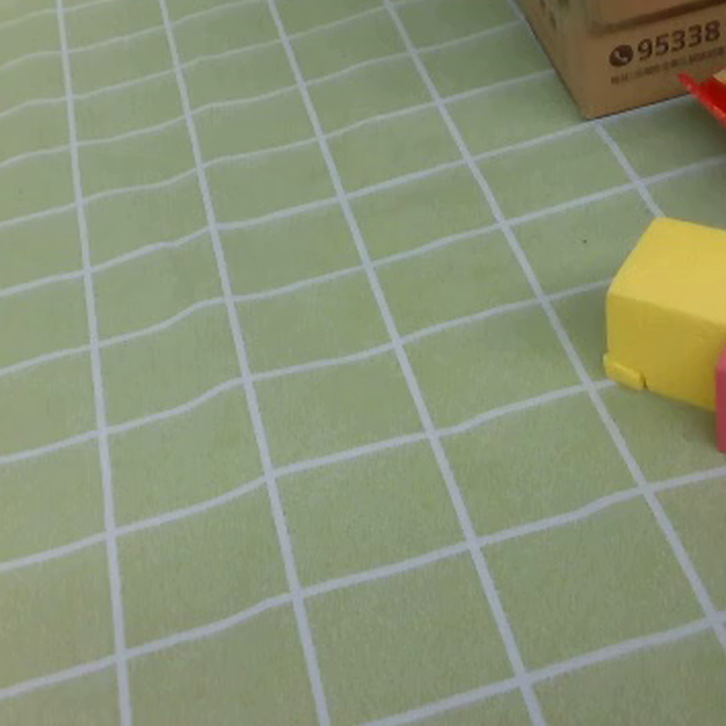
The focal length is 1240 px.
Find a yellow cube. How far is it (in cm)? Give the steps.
Position in the image: (681, 286)
Edge pixels: (646, 387), (712, 227)
Apparent size = √((712 - 646)² + (387 - 227)²) = 173 px
Actual size ≈ 4.8 cm
Depth = focal length × actual size / apparent size = 1240 × 4.8 / 173 = 34.4 cm
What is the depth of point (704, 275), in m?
0.335
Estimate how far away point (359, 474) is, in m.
0.353
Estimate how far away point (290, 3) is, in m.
0.567
